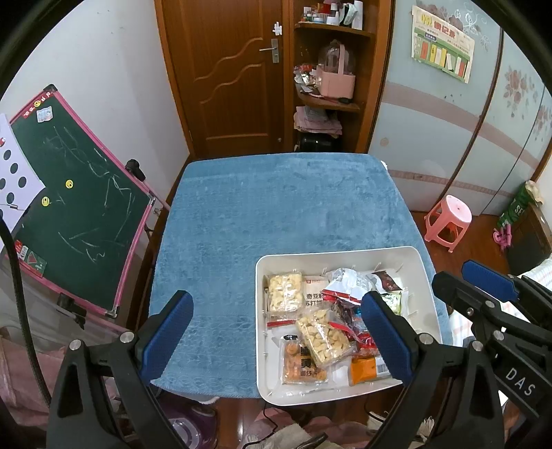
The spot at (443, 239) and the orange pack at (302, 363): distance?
Around 149.0 centimeters
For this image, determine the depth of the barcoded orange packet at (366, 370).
Around 27.9 centimeters
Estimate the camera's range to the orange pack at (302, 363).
Around 29.8 centimeters
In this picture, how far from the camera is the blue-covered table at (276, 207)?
Around 52.8 centimeters
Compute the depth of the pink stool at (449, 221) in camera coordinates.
Around 102.4 centimeters
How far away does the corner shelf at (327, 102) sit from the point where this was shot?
Around 88.0 centimeters
